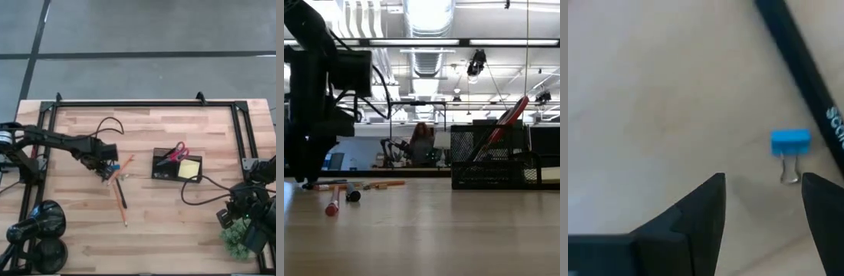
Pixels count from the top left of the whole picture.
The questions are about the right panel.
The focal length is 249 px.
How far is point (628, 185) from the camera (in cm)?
12.1
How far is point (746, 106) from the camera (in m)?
0.106
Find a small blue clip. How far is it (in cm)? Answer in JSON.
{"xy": [789, 152], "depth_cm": 10.8}
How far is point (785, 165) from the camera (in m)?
0.112
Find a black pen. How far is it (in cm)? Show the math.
Pixel: (817, 115)
Endpoints: (811, 114), (834, 102)
Apparent size = √((834 − 811)² + (114 − 102)²) = 26 px
True size ≈ 1.0 cm
Distance = focal length × true size / apparent size = 249 × 1.0 / 26 = 9.6 cm
